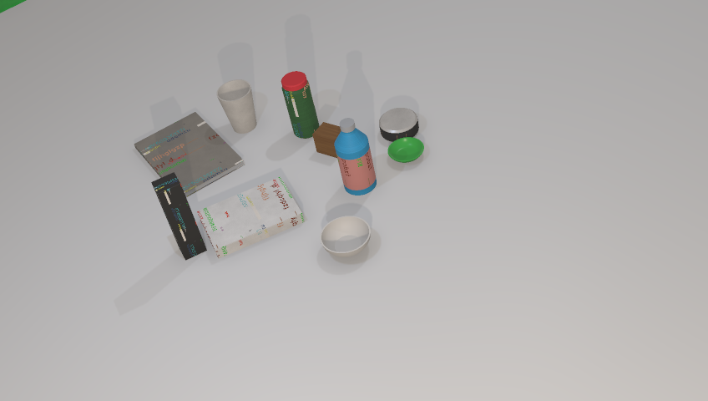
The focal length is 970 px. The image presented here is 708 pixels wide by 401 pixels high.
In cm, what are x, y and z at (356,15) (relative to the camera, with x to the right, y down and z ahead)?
(0.8, -47.6, 249.5)

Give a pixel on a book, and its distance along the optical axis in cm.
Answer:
(189,153), 218.2 cm

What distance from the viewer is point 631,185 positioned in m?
1.900

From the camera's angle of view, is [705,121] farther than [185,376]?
Yes

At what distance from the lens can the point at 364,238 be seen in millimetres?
1904

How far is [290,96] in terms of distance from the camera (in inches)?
82.09

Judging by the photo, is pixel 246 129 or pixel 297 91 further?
pixel 246 129

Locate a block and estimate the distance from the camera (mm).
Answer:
(326, 139), 2079 mm

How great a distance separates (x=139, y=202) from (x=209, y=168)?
0.167 metres

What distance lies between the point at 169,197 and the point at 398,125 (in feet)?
1.753

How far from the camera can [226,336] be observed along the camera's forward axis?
5.893 ft

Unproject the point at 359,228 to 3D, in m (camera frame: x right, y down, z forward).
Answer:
(0.011, 0.055, 1.919)

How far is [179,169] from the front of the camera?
2148mm

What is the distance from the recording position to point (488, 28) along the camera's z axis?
2.357 m

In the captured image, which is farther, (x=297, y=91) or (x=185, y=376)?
(x=297, y=91)

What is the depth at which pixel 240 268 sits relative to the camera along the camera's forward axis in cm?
191.6

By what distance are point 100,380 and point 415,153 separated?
790 millimetres

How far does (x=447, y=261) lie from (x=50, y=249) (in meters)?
0.844

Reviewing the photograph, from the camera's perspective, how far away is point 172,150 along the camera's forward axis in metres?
2.199
